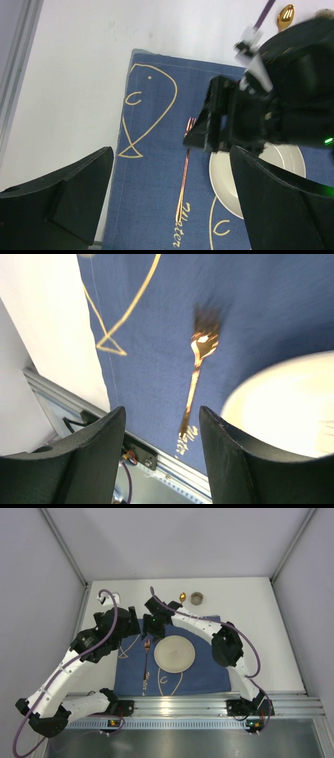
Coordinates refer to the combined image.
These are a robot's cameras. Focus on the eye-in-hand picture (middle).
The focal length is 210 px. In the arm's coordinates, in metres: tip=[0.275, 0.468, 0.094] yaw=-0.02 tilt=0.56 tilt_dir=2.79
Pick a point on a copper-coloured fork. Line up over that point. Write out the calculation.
Copper-coloured fork: at (193, 384)
Where the gripper would land: (202, 358)
Gap right in the image ≈ -0.006 m
Gap up in the image ≈ -0.038 m
Image right, in the arm's axes = (cos(yaw), sin(yaw)) = (cos(-0.02), sin(-0.02)) = (1.000, -0.020)
Image up, in the arm's axes = (-sin(yaw), cos(yaw)) = (0.020, 1.000)
Move = gap right × image right + gap up × image up = -0.006 × (1.000, -0.020) + (-0.038) × (0.020, 1.000) = (-0.007, -0.038) m
Target = tip + move = (0.275, 0.468) + (-0.007, -0.038) = (0.268, 0.430) m
Distance to move = √((-0.007)² + (-0.038)²) = 0.039 m
Lined up already (within 0.02 m)? 0.039 ≥ 0.02, so no
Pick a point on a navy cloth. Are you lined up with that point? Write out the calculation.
Navy cloth: at (156, 317)
Where the gripper would land: (202, 358)
Gap right in the image ≈ -0.052 m
Gap up in the image ≈ 0.031 m
Image right, in the arm's axes = (cos(yaw), sin(yaw)) = (cos(-0.02), sin(-0.02)) = (1.000, -0.020)
Image up, in the arm's axes = (-sin(yaw), cos(yaw)) = (0.020, 1.000)
Move = gap right × image right + gap up × image up = -0.052 × (1.000, -0.020) + 0.031 × (0.020, 1.000) = (-0.051, 0.032) m
Target = tip + move = (0.275, 0.468) + (-0.051, 0.032) = (0.224, 0.500) m
Distance to move = √((-0.051)² + 0.032²) = 0.060 m
Lined up (within 0.02 m)? 0.060 ≥ 0.02, so no
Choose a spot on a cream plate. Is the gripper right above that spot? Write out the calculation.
Cream plate: at (282, 410)
Where the gripper would land: (202, 358)
Gap right in the image ≈ 0.083 m
Gap up in the image ≈ -0.025 m
Image right, in the arm's axes = (cos(yaw), sin(yaw)) = (cos(-0.02), sin(-0.02)) = (1.000, -0.020)
Image up, in the arm's axes = (-sin(yaw), cos(yaw)) = (0.020, 1.000)
Move = gap right × image right + gap up × image up = 0.083 × (1.000, -0.020) + (-0.025) × (0.020, 1.000) = (0.083, -0.027) m
Target = tip + move = (0.275, 0.468) + (0.083, -0.027) = (0.358, 0.441) m
Distance to move = √(0.083² + (-0.027)²) = 0.087 m
Lined up (within 0.02 m)? 0.087 ≥ 0.02, so no
